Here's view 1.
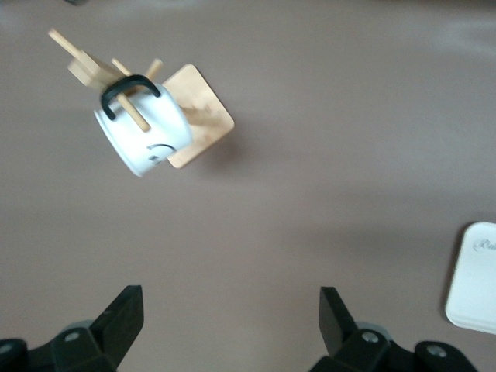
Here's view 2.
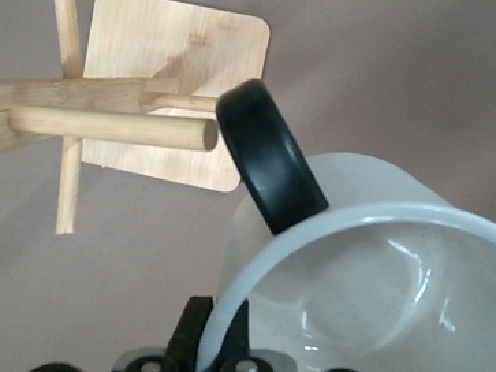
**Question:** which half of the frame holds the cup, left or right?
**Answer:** right

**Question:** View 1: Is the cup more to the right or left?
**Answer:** left

